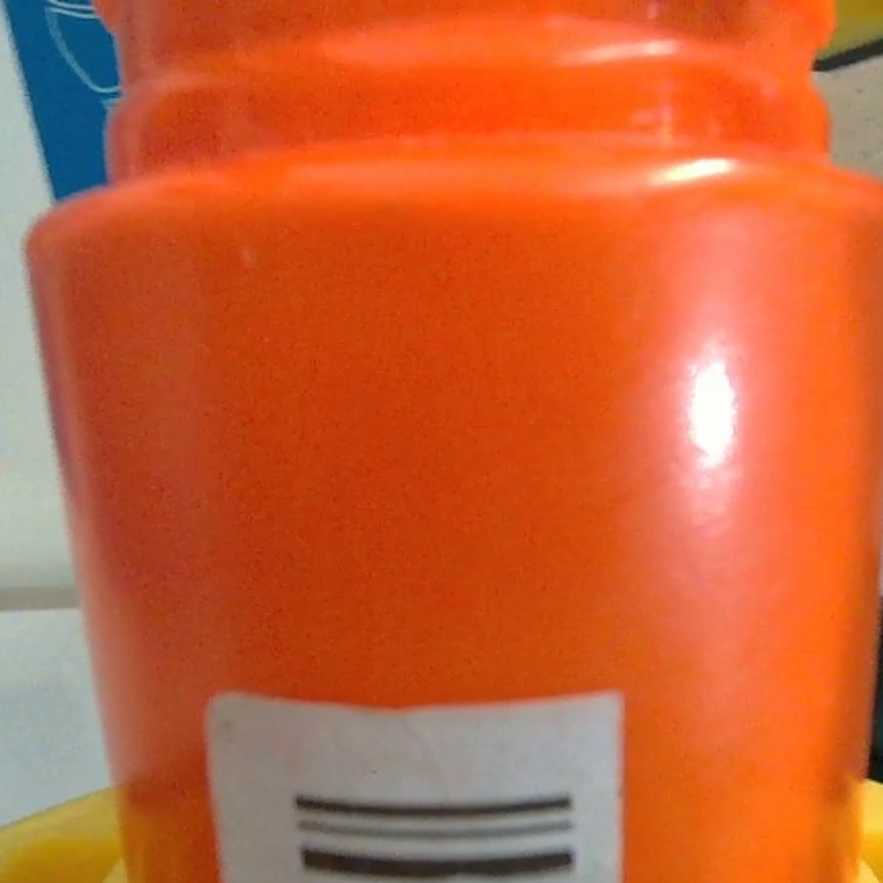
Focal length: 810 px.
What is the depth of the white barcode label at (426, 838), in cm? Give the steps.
True size ~ 2.6 cm
Opposite edges: (218, 838), (619, 838)
Apparent size = 619 - 218 = 401 px
Depth = focal length * true size / apparent size = 810 * 2.6 / 401 = 5.3 cm
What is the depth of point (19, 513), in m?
0.739
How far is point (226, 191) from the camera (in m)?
0.044
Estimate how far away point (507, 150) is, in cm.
4.5
